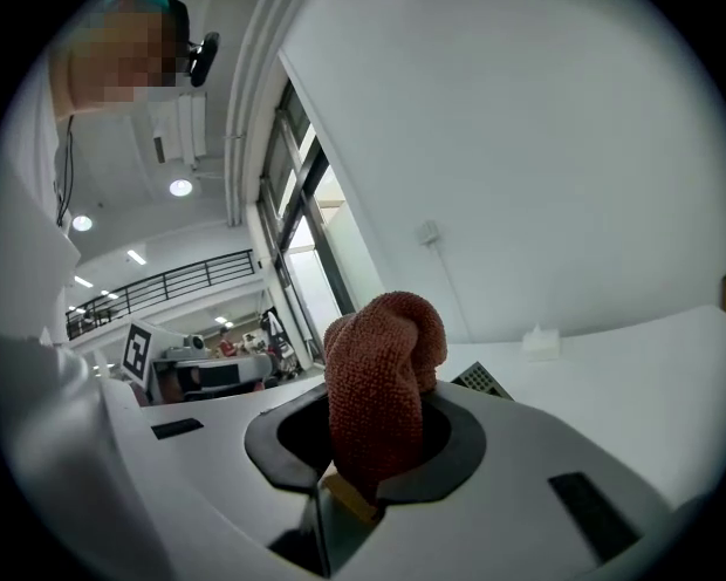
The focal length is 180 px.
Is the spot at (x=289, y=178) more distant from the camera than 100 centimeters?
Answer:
Yes.
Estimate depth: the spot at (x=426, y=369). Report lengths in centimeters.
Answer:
Depth: 8.0 centimeters.
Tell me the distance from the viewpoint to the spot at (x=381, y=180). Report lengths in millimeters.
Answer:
799 millimeters from the camera.
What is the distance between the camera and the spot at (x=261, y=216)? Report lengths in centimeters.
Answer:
Estimated at 416.5 centimeters.
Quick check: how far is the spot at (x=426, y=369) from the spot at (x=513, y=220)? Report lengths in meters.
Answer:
Close to 0.647 meters.
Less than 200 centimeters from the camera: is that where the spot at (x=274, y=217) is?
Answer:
No.
